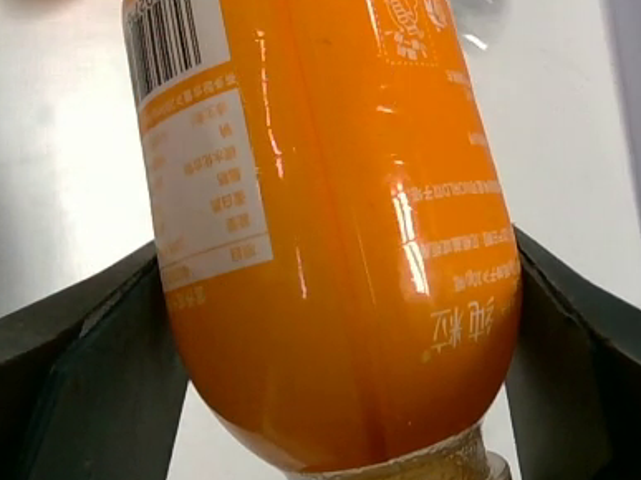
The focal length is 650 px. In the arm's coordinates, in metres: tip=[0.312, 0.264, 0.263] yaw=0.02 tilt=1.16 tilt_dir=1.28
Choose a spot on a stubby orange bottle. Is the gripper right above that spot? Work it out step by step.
Stubby orange bottle: pixel (338, 252)
Where the gripper would land: (350, 235)
Offset right in the picture ≈ -0.031 m
Offset up in the picture ≈ -0.005 m
Picture right, in the arm's axes = (cos(yaw), sin(yaw)) = (cos(0.02), sin(0.02)) = (1.000, 0.020)
Picture up, in the arm's axes = (-sin(yaw), cos(yaw)) = (-0.020, 1.000)
Move = offset right × picture right + offset up × picture up = -0.031 × (1.000, 0.020) + (-0.005) × (-0.020, 1.000) = (-0.031, -0.006) m
Goal = tip + move = (0.312, 0.264) + (-0.031, -0.006) = (0.281, 0.258) m
Length of the move = √((-0.031)² + (-0.006)²) = 0.032 m
Lined up (within 0.02 m)? 0.032 ≥ 0.02, so no
